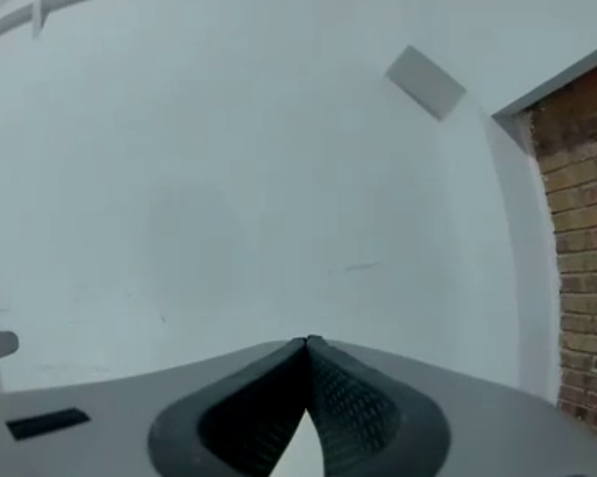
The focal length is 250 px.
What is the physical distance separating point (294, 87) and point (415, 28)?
39.2cm

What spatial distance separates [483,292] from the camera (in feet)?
1.911

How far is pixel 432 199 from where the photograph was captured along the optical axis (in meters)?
0.630

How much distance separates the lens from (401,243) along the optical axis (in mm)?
603

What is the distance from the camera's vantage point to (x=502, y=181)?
1.653 ft

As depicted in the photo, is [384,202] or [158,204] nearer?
[158,204]

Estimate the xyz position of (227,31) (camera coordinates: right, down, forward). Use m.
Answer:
(-0.219, -0.600, 0.576)

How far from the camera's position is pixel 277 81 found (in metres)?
0.588

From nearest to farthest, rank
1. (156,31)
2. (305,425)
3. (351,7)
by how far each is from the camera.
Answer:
1. (305,425)
2. (156,31)
3. (351,7)

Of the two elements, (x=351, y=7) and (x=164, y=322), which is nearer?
(x=164, y=322)

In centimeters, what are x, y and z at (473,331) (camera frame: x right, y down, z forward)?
(50.3, 28.3, 61.3)

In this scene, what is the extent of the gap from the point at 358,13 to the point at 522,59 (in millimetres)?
568

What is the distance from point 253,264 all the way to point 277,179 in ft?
0.668

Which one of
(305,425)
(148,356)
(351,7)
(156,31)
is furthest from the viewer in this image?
(351,7)

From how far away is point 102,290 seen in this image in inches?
19.08

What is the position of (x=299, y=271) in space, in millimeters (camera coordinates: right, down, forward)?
(2, 74, 558)

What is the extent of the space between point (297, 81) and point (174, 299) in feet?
2.054

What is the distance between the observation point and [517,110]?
49.0 cm

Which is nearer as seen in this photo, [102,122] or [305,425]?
[305,425]

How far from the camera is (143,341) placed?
0.492 m

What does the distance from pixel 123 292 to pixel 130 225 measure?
151 mm

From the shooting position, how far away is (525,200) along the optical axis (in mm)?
511

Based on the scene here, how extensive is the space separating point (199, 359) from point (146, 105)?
623 millimetres
